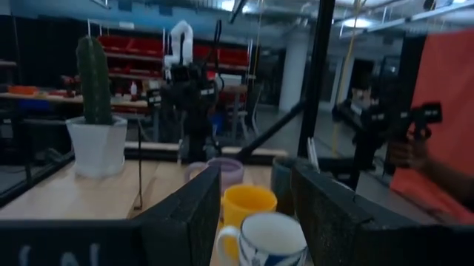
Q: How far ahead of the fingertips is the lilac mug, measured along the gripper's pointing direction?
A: 35.9 cm.
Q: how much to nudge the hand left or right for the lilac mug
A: Left 2.7 cm.
